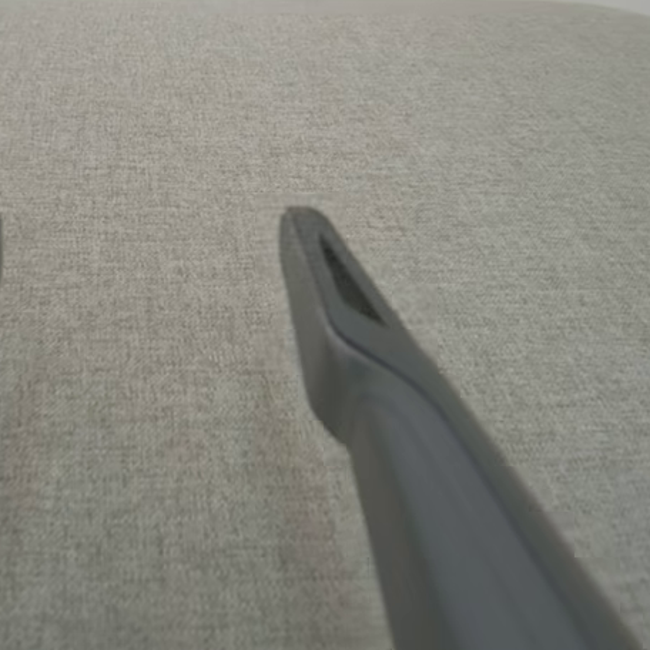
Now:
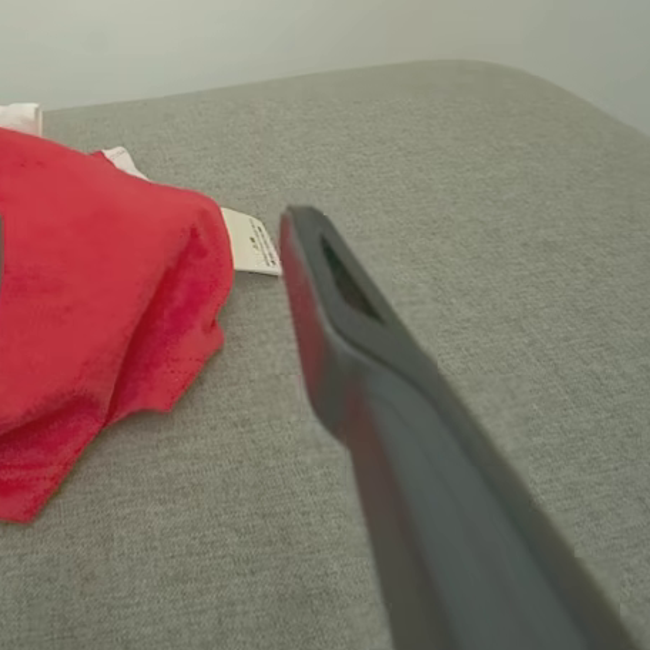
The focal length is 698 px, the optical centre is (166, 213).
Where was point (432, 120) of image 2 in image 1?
[621, 91]
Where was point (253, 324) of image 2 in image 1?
hidden
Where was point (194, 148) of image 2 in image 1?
[274, 82]
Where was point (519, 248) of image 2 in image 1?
out of view
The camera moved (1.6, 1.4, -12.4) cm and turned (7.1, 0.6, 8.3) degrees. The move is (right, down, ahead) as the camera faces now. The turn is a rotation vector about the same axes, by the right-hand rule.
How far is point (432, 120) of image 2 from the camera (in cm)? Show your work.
In image 1: (621, 91)
Lens distortion: small
With the camera's turn undone = (621, 91) rotated by (-7.1, -0.6, -8.3) degrees = (586, 117)
Disparity in x = 586 − 432 = 154 px
Pixels from centre = 586 − 166 = 420 px
Depth = (focal length × move right − pixels from centre × move ahead) / disparity = (698 × 1.6 − 420 × (-12.4)) / 154 = (1116.8 − (-5208)) / 154 = 6324.8 / 154 = 41.1 cm
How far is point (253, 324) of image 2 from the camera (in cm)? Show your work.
In image 1: hidden, so can't triangulate
Depth ≈ 26.1 cm
